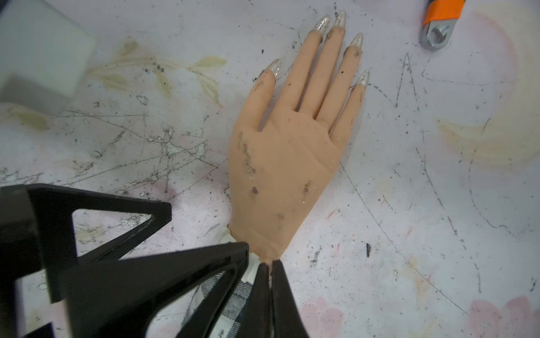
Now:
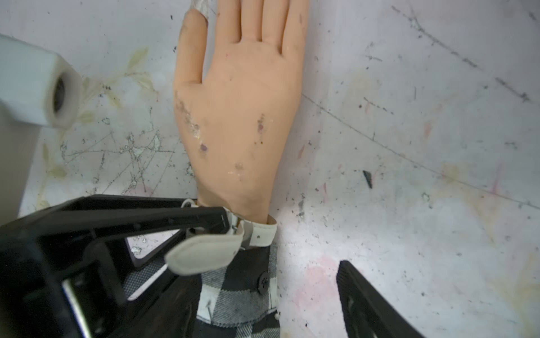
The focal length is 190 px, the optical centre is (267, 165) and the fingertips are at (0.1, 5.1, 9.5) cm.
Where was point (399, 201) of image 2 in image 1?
[380, 271]
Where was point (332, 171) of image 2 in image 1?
[347, 236]
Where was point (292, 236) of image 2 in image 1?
[301, 276]
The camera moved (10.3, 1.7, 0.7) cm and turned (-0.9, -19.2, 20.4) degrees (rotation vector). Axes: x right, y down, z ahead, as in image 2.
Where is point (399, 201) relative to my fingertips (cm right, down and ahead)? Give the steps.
In image 1: (380, 271)
Lens distortion: small
With the camera's turn undone = (380, 271) rotated by (0.9, 19.2, -20.4) degrees = (538, 230)
Disparity in x = 538 - 399 = 139 px
Pixels from centre = 538 - 267 = 271 px
Depth = (focal length · move right - pixels from centre · move ahead) / disparity = (190 · 10.3 - 271 · 0.7) / 139 = (1957 - 189.7) / 139 = 1767.3 / 139 = 12.7 cm
Right of the camera = (x - centre x) · depth / focal length = (399 - 267) · 12.7 / 190 = 8.8 cm
Down from the camera = (y - centre y) · depth / focal length = (201 - 165) · 12.7 / 190 = 2.4 cm
From the fingertips = (right, down, depth) - fingertips = (8.8, 2.4, 12.7) - (0.1, 5.1, 9.5) = (8.7, -2.7, 3.2) cm
Between the fingers? no
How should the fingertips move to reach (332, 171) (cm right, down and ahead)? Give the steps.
In image 1: (347, 236)
Lens distortion: small
With the camera's turn undone = (347, 236) rotated by (0.9, 19.2, -20.4) degrees = (464, 197)
Disparity in x = 464 - 332 = 132 px
Pixels from centre = 464 - 267 = 197 px
Depth = (focal length · move right - pixels from centre · move ahead) / disparity = (190 · 10.3 - 197 · 0.7) / 132 = (1957 - 137.9) / 132 = 1819.1 / 132 = 13.8 cm
Right of the camera = (x - centre x) · depth / focal length = (332 - 267) · 13.8 / 190 = 4.7 cm
Down from the camera = (y - centre y) · depth / focal length = (171 - 165) · 13.8 / 190 = 0.4 cm
From the fingertips = (right, down, depth) - fingertips = (4.7, 0.4, 13.8) - (0.1, 5.1, 9.5) = (4.6, -4.7, 4.3) cm
Between the fingers? no
